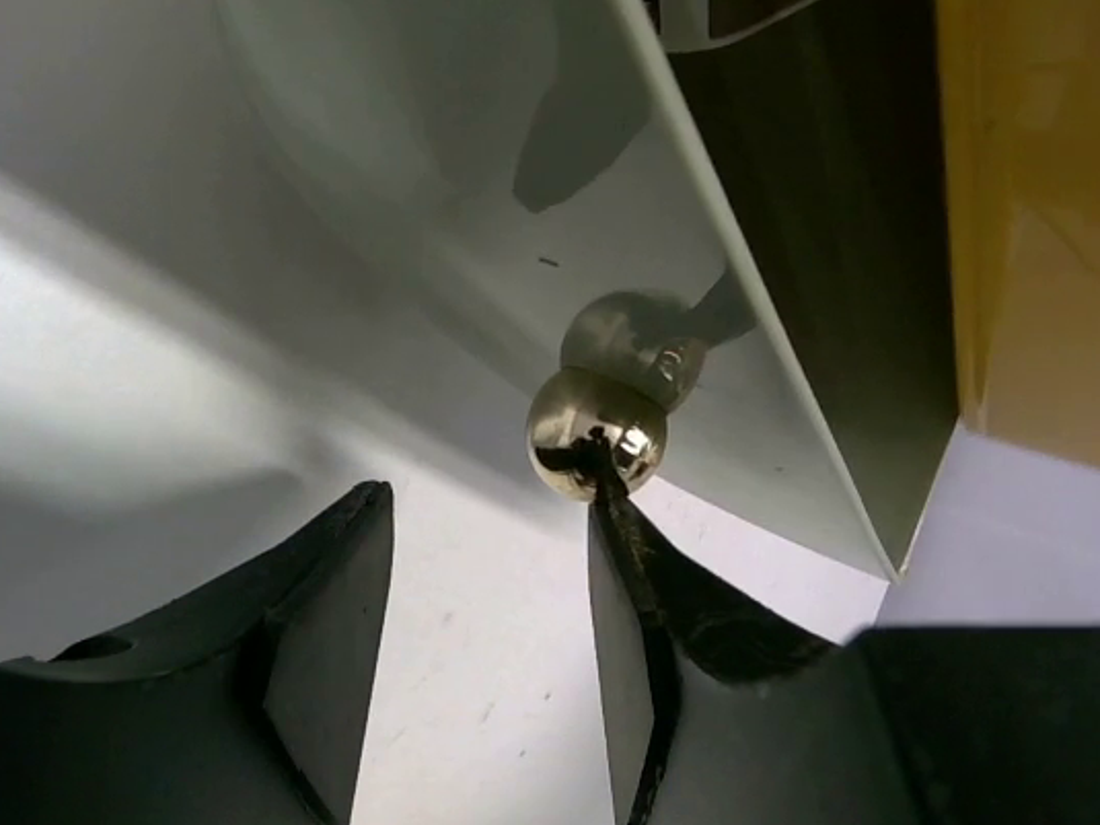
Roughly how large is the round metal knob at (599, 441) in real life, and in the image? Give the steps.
Physical size ≈ 2.3 cm
Endpoints: (530, 412), (657, 466)
Size in pixels = sqrt((657 - 530)^2 + (466 - 412)^2) = 138 px
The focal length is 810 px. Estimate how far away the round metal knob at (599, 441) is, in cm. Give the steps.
Depth = focal length * physical size / size in pixels = 810 * 2.3 / 138 = 13.5 cm
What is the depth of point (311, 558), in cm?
10.3
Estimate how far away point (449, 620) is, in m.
0.221
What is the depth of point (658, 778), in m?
0.066
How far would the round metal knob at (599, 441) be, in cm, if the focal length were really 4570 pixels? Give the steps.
Depth = focal length * physical size / size in pixels = 4570 * 2.3 / 138 = 76.2 cm
